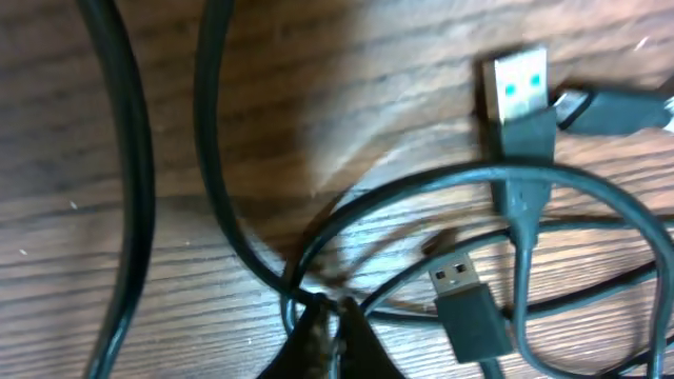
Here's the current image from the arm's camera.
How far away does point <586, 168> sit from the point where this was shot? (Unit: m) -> 0.095 metres
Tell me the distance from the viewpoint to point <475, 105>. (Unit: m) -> 0.080 metres
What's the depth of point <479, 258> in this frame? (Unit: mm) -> 107 millimetres
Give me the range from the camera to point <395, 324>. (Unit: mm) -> 115 millimetres
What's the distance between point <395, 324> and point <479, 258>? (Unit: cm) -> 3.5 centimetres
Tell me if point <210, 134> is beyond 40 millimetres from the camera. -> yes
